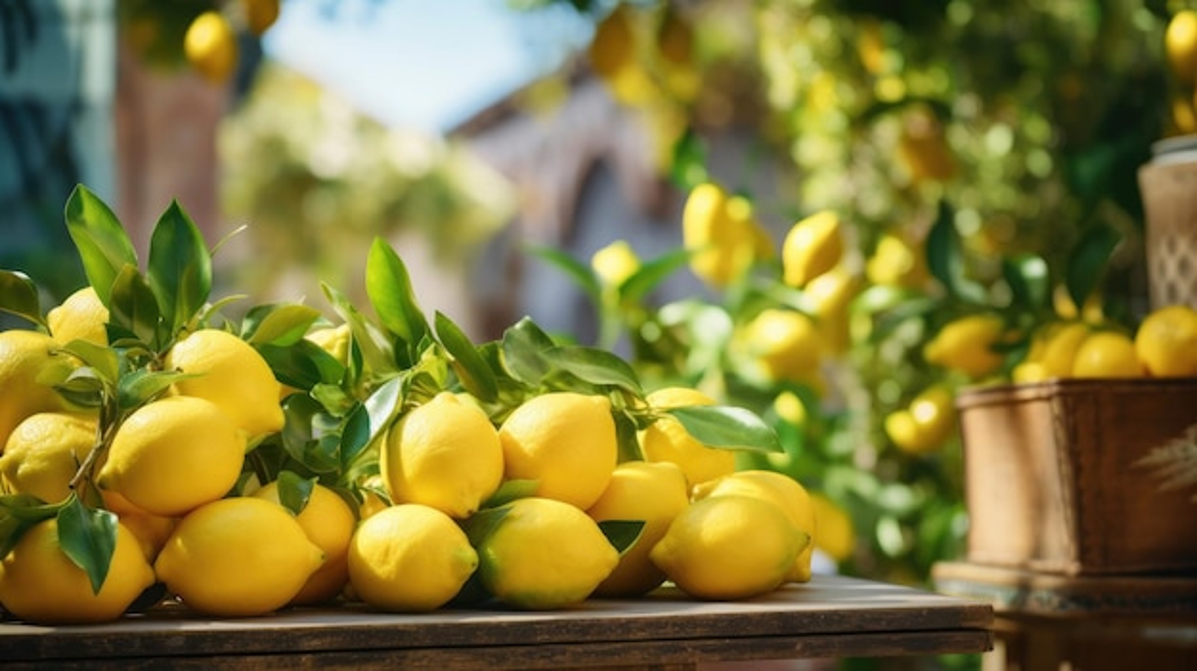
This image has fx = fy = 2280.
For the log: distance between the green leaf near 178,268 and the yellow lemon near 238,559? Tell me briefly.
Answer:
The distance is about 0.19 m.
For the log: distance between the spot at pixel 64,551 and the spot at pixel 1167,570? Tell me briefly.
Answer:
The distance is about 0.88 m.
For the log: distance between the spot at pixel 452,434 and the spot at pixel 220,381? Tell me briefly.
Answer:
The distance is about 0.13 m.
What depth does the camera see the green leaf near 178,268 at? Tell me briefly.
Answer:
Roughly 1.29 m from the viewpoint.
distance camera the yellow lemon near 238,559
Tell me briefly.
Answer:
Maybe 1.19 m.
